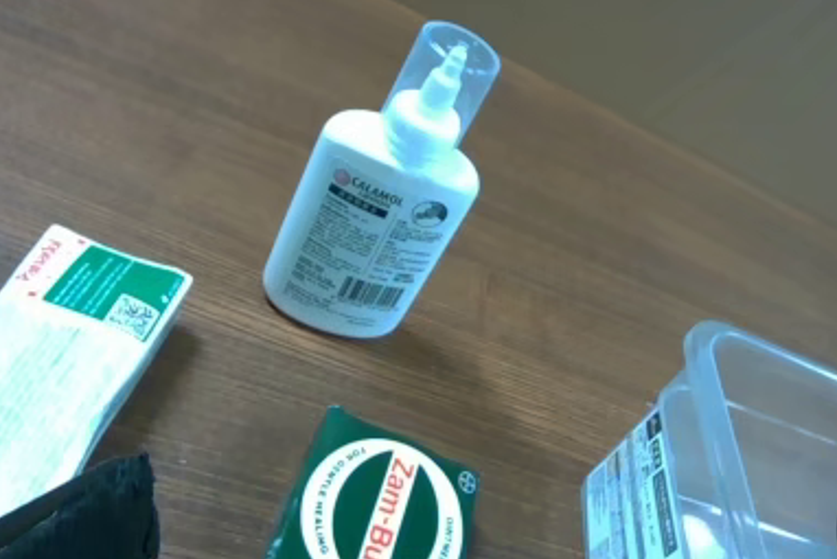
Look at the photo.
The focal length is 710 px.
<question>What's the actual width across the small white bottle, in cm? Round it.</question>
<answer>~6 cm.</answer>
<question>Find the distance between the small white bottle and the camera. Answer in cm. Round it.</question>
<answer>~26 cm.</answer>
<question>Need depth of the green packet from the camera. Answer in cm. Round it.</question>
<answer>~23 cm.</answer>
